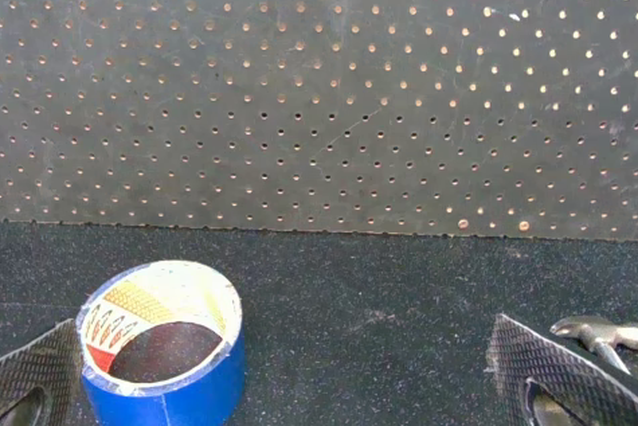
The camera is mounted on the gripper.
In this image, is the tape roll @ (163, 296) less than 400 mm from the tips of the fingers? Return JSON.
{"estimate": true}
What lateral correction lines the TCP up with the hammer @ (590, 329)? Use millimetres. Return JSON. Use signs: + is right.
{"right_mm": 188}
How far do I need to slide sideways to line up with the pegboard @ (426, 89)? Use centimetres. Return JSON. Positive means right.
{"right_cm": 9.8}
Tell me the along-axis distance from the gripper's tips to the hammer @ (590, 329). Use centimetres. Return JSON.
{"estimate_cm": 12.8}
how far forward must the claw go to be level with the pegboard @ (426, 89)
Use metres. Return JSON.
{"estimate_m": 0.244}
